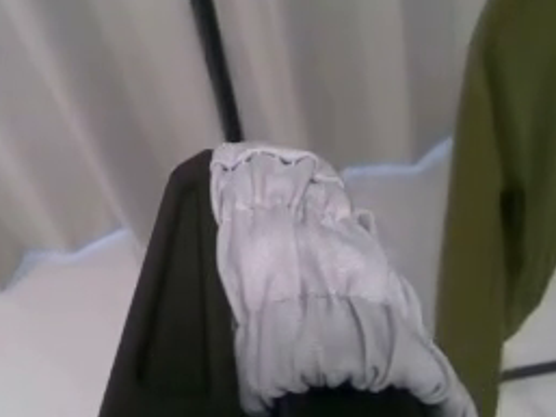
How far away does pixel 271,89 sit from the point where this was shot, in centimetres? 142.2 cm.
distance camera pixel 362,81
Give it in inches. 58.6 in.
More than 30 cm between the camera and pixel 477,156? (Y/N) Y.
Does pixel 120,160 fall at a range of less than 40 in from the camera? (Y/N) N.
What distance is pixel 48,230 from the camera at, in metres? 1.621 m.
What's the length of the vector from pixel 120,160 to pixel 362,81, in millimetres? 539 mm.
